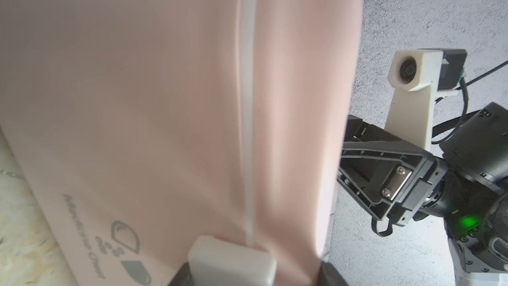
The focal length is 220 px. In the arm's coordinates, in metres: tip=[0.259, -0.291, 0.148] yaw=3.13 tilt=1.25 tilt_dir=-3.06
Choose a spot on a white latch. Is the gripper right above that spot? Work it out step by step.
White latch: pixel (235, 274)
Going straight down, the gripper lands at: (79, 214)
Offset right in the image ≈ -0.014 m (measured parallel to the ground, though from here the point appears right of the landing spot)
Offset up in the image ≈ 0.012 m (measured parallel to the ground, though from here the point appears below the landing spot)
Image right, in the arm's axes = (cos(yaw), sin(yaw)) = (cos(3.13), sin(3.13)) = (-1.000, 0.012)
Image up, in the arm's axes = (-sin(yaw), cos(yaw)) = (-0.012, -1.000)
Move = offset right × image right + offset up × image up = -0.014 × (-1.000, 0.012) + 0.012 × (-0.012, -1.000) = (0.014, -0.012) m
New position = tip + move = (0.259, -0.291) + (0.014, -0.012) = (0.273, -0.303) m
Distance to move = √(0.014² + (-0.012)²) = 0.018 m
Lined up (within 0.02 m)? 0.018 < 0.02, so yes
